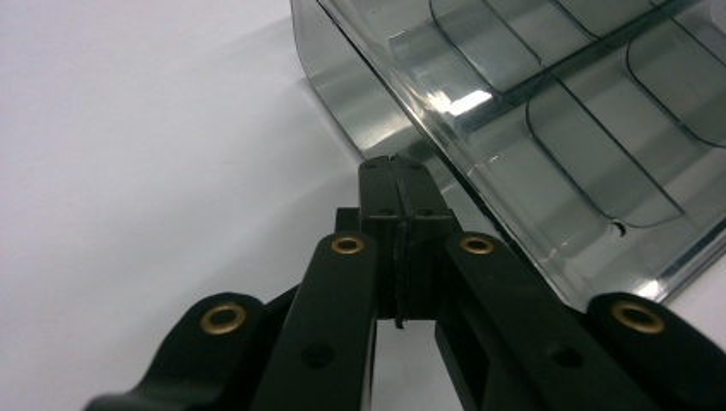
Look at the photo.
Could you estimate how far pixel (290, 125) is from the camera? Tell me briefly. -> Pixel (290, 125) sits 5.4 inches from the camera.
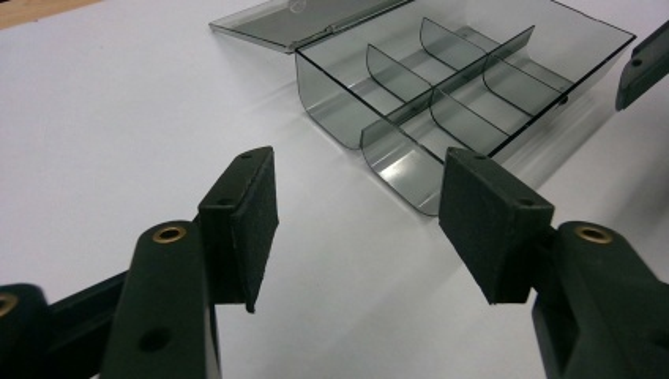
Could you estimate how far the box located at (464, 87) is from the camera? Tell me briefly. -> The box located at (464, 87) sits 9.7 inches from the camera.
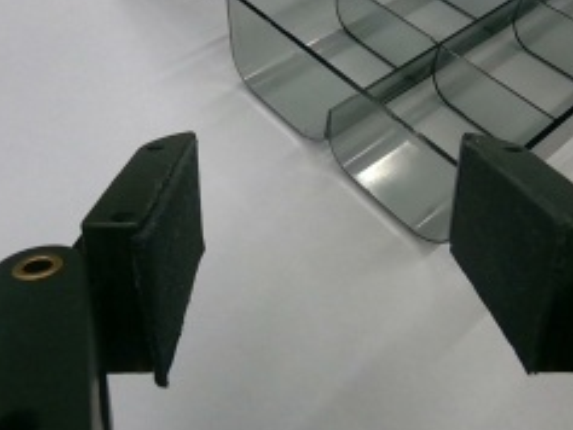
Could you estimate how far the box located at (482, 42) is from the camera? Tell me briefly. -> The box located at (482, 42) sits 9.5 inches from the camera.
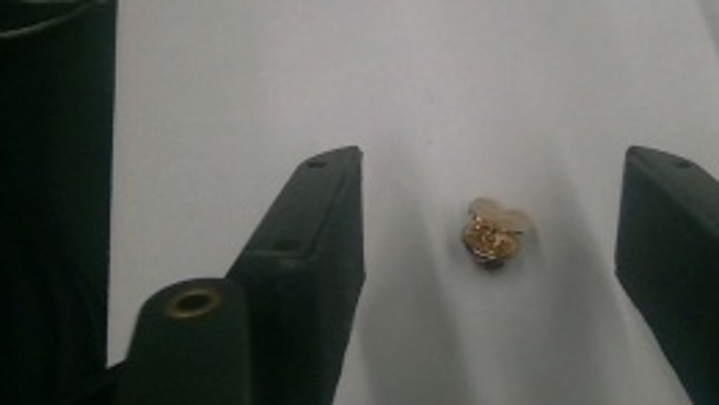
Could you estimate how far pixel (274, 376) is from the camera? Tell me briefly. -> Pixel (274, 376) sits 2.7 inches from the camera.
